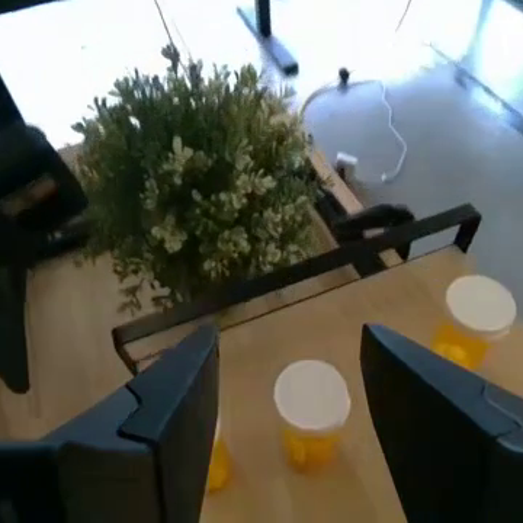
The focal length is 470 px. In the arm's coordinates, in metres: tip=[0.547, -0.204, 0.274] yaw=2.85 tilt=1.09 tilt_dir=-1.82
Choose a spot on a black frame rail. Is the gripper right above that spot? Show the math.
Black frame rail: pixel (236, 292)
Where the gripper would land: (301, 496)
Error right in the picture ~ -0.027 m
Error up in the picture ~ 0.083 m
Picture right, in the arm's axes = (cos(yaw), sin(yaw)) = (cos(2.85), sin(2.85)) = (-0.958, 0.287)
Picture up, in the arm's axes = (-sin(yaw), cos(yaw)) = (-0.287, -0.958)
Move = error right * picture right + error up * picture up = -0.027 * (-0.958, 0.287) + 0.083 * (-0.287, -0.958) = (0.002, -0.087) m
Goal = tip + move = (0.547, -0.204) + (0.002, -0.087) = (0.549, -0.291) m
Length of the move = sqrt(0.002**2 + (-0.087)**2) = 0.087 m
Lined up (within 0.02 m)? 0.087 >= 0.02, so no
